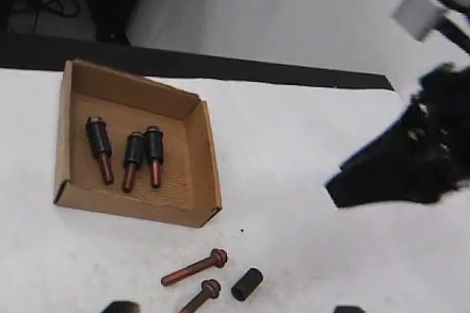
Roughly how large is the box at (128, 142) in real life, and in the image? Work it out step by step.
Real size ≈ 15.7 cm
Opposite edges: (58, 131), (214, 156)
Size in the image = sqrt((214 - 58)^2 + (156 - 131)^2) = 158 px
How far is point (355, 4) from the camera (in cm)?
97.9
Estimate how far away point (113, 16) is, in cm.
176.7
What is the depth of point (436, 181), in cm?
32.3
